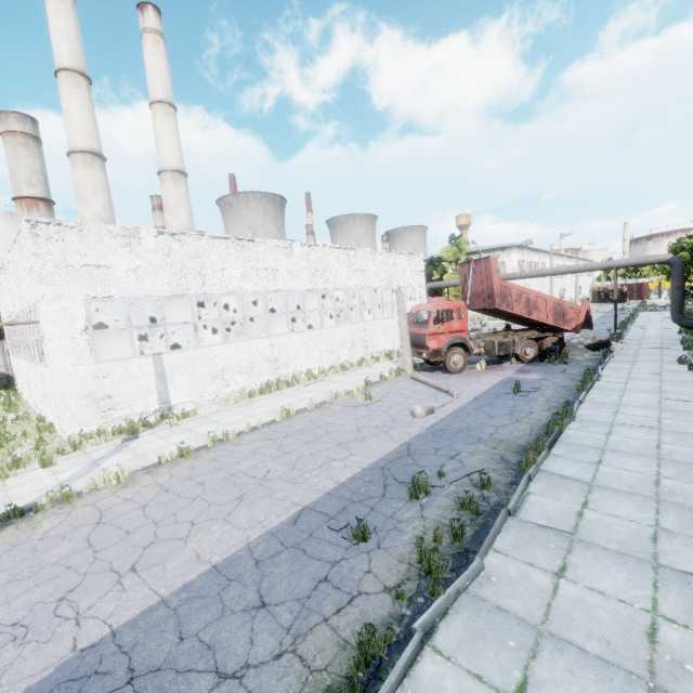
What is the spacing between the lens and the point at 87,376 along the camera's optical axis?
12930 mm

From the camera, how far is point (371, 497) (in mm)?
7348

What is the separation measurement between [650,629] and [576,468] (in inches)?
158

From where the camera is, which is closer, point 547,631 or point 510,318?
point 547,631

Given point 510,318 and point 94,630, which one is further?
point 510,318

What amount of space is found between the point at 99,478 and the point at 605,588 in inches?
425

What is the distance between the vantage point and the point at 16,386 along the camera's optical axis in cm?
2442

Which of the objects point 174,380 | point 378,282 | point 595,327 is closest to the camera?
point 174,380

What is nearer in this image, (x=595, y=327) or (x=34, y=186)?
(x=595, y=327)

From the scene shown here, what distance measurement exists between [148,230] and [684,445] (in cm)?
1889

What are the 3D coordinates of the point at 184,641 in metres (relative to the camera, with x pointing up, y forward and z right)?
(-3.80, 4.46, -2.08)

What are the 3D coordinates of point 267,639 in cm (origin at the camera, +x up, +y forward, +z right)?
(-370, 438, -99)

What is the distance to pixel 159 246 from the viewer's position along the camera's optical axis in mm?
14727

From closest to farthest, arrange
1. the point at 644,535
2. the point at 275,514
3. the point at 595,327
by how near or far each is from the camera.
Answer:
the point at 644,535, the point at 275,514, the point at 595,327

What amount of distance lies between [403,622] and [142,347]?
21488 millimetres

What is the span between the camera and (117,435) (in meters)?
13.1

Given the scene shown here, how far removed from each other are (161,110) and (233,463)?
37166mm

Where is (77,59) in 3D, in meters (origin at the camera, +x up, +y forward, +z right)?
(23.11, 27.86, -21.63)

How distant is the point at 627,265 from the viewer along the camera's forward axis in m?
22.2

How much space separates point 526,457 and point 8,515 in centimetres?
1174

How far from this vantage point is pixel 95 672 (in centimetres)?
416

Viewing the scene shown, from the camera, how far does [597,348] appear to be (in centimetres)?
1948

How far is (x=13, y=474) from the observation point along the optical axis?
1013 cm
